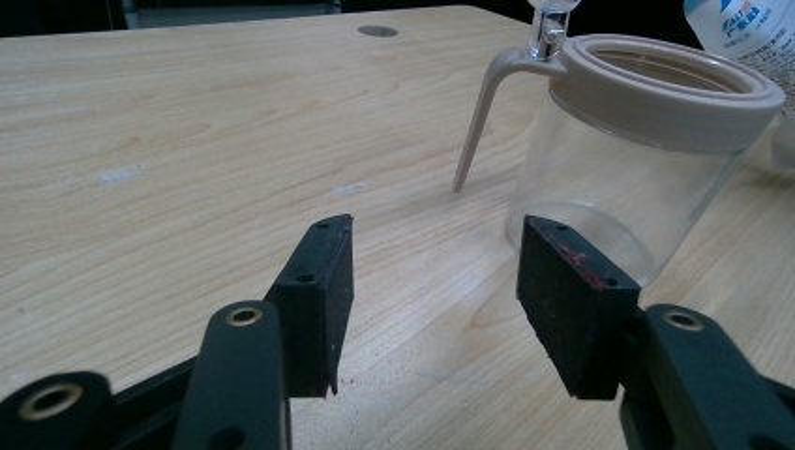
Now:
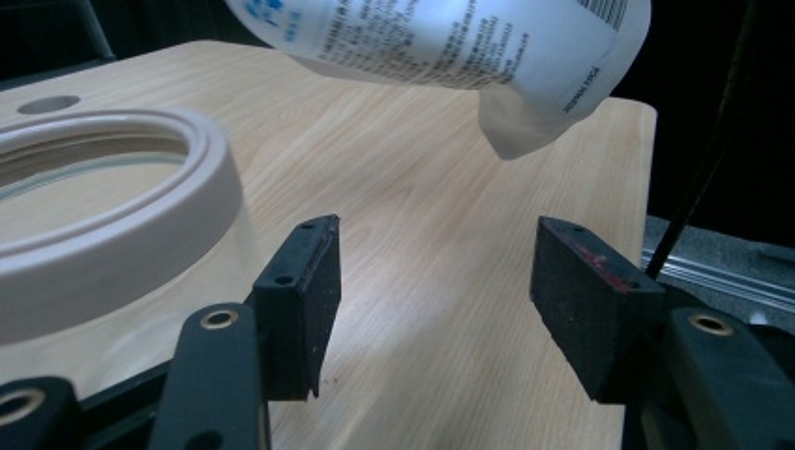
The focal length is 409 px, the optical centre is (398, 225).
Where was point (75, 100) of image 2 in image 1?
[394, 32]
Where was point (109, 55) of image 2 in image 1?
[335, 2]
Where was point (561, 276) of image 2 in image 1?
on the gripper
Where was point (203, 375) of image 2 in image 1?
on the gripper
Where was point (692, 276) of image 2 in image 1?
out of view
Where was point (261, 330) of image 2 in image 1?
on the gripper
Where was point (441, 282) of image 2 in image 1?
[762, 242]
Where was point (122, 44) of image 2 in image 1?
out of view
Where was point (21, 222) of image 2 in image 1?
[407, 107]
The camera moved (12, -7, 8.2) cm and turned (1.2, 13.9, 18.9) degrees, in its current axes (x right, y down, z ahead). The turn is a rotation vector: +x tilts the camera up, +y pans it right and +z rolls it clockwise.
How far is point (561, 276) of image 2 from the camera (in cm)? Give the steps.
Match in image 1: it moves with the camera, so can't triangulate
Depth by eye ≈ 8.8 cm
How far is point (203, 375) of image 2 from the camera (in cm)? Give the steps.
Match in image 1: it moves with the camera, so can't triangulate
Depth by eye ≈ 5.5 cm
